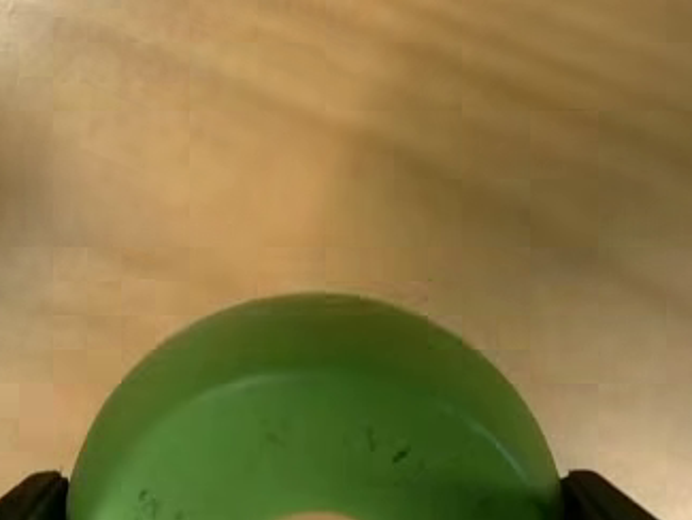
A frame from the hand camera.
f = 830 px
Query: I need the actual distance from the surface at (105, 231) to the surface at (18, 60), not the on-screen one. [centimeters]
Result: Roughly 3 centimeters
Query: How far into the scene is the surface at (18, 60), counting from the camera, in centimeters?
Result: Roughly 14 centimeters
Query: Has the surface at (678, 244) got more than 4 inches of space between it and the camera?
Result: Yes
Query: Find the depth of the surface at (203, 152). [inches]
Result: Roughly 6 inches
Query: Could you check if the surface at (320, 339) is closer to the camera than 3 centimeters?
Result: No
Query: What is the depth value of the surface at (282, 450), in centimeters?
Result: Roughly 8 centimeters
